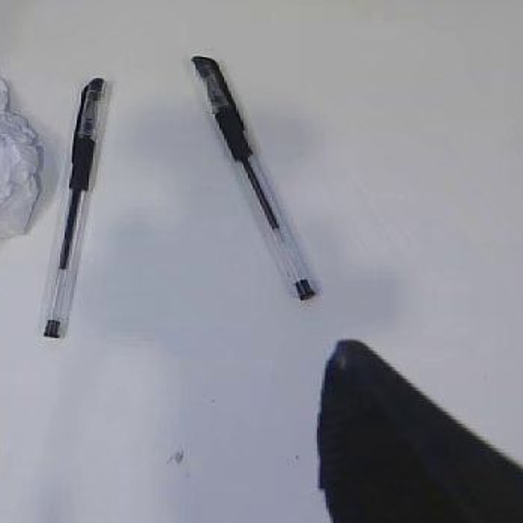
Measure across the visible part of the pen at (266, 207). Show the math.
True span ≈ 14.9 cm
Edge pixels: (202, 57), (307, 300)
Span in pixels = √((307 − 202)² + (300 − 57)²) = 265 px
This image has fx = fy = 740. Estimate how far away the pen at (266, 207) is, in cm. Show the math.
Distance = focal length × true span ÷ span in pixels = 740 × 14.9 ÷ 265 = 41.6 cm
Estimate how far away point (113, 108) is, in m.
0.43
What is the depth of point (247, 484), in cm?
35.0
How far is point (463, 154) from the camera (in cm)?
37.7
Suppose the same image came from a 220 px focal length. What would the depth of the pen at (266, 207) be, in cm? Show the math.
Distance = focal length × true span ÷ span in pixels = 220 × 14.9 ÷ 265 = 12.4 cm
